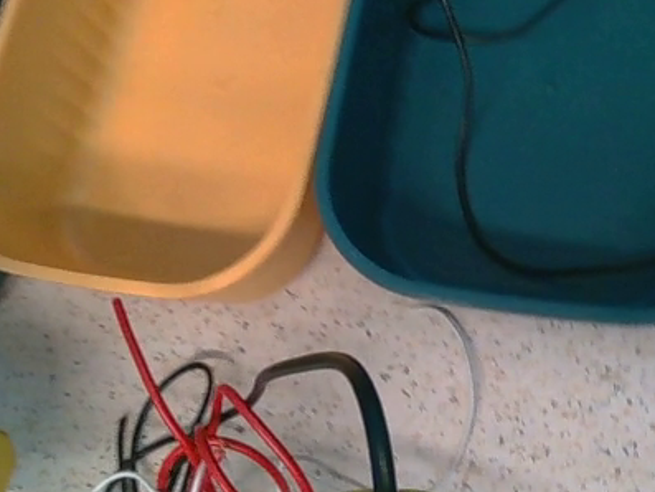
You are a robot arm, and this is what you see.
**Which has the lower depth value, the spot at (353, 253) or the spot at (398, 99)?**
the spot at (353, 253)

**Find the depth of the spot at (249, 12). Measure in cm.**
35.9 centimetres, roughly.

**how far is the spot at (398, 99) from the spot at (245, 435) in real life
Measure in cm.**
It comes to 17.2 centimetres.

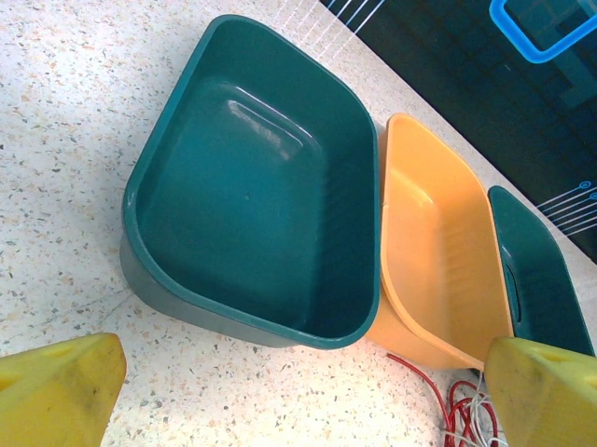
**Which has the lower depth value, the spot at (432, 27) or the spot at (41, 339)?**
the spot at (41, 339)

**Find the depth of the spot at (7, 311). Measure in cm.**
17.4 centimetres, roughly.

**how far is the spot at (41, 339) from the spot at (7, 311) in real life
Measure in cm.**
It comes to 2.0 centimetres.

